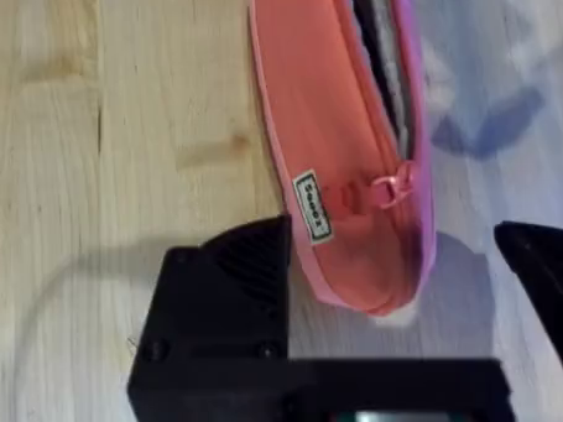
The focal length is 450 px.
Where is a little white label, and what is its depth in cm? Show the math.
Pixel: (312, 208)
Opposite edges: (302, 174), (322, 241)
Size in the image = √((322 - 302)² + (241 - 174)²) = 70 px
True size ≈ 3.7 cm
Distance from the camera = focal length · true size / size in the image = 450 · 3.7 / 70 = 23.8 cm
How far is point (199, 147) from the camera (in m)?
0.277
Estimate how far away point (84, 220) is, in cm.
26.3
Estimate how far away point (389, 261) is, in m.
0.211
